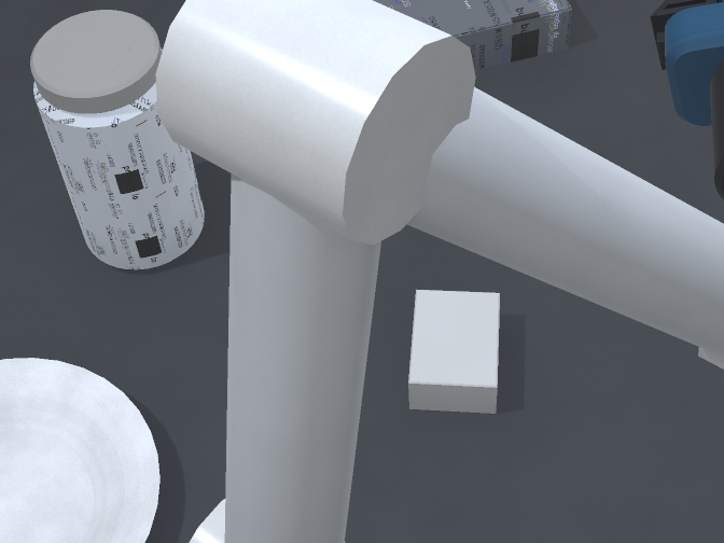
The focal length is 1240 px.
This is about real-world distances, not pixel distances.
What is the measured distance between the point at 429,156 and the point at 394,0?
1.795 ft

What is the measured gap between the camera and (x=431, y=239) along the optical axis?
0.739m

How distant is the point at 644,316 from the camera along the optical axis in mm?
386

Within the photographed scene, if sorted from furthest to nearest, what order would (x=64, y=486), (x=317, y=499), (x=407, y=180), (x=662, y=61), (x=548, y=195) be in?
(x=64, y=486) > (x=662, y=61) > (x=317, y=499) > (x=548, y=195) > (x=407, y=180)

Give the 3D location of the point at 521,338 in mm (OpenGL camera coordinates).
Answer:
(89, -37, -691)

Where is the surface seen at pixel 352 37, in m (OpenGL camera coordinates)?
(-0.002, 0.052, -0.273)

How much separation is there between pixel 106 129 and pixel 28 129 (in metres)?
0.200

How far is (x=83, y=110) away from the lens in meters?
0.631

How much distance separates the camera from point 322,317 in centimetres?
32.1

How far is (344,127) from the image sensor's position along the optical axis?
10.47 inches

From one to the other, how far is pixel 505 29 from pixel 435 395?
0.276 metres

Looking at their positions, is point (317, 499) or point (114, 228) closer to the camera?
point (317, 499)

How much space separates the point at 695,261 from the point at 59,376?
40.1 cm

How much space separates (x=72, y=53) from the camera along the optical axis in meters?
0.643

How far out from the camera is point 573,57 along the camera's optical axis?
0.830 m

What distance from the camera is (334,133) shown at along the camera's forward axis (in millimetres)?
267
